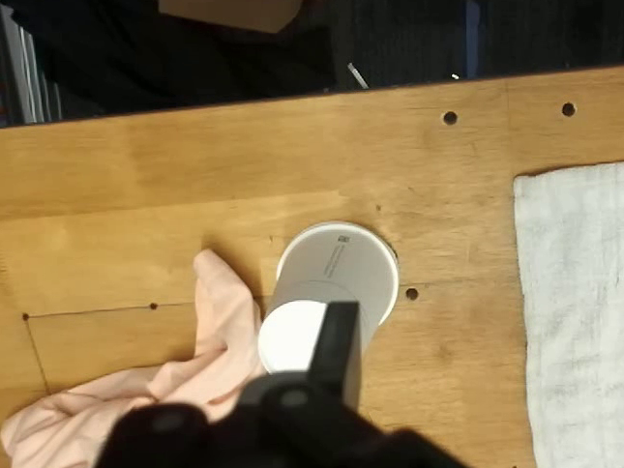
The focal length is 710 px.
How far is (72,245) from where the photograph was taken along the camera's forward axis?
1.890 ft

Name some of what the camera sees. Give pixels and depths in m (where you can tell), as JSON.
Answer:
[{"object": "peach cloth", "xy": [115, 411]}, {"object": "cup", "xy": [348, 264], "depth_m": 0.477}]

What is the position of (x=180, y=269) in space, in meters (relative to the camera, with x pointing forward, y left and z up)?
(0.564, 0.098, -0.027)

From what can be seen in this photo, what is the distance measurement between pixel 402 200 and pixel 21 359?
13.35 inches

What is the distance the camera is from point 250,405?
11.9 cm

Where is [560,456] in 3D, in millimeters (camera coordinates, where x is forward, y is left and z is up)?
(537, -195, -176)

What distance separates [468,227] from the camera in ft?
1.660

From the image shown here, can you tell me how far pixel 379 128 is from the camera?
499 millimetres

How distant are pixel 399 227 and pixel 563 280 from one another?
0.416ft

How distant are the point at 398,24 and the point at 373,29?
49 millimetres

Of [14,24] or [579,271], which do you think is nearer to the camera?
[579,271]

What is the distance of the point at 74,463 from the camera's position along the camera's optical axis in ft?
1.844

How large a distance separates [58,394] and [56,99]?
100.1 centimetres

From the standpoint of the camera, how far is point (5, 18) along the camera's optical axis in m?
1.406

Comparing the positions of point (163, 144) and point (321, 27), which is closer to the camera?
point (163, 144)

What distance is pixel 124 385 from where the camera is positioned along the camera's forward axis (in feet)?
1.917

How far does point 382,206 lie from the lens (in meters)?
0.516

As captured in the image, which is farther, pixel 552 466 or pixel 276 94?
pixel 276 94
